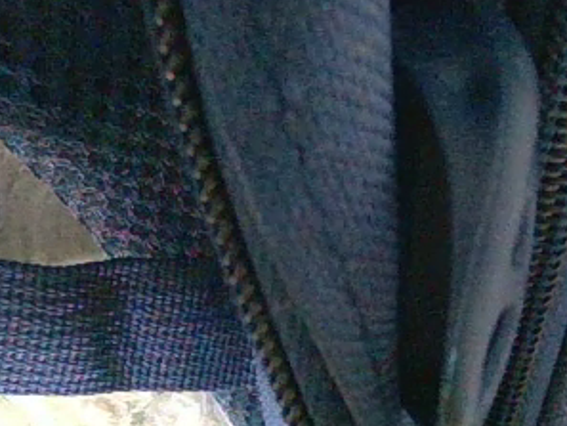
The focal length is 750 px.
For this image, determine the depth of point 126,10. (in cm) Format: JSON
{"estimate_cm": 8.9}
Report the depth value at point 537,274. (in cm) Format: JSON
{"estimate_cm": 7.8}
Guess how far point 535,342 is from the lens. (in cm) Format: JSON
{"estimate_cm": 8.0}
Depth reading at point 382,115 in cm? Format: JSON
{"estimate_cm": 6.3}
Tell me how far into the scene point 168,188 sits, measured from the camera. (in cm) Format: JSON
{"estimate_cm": 10.2}
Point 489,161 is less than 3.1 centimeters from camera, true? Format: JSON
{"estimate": false}
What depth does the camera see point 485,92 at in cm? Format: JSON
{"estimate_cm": 6.5}
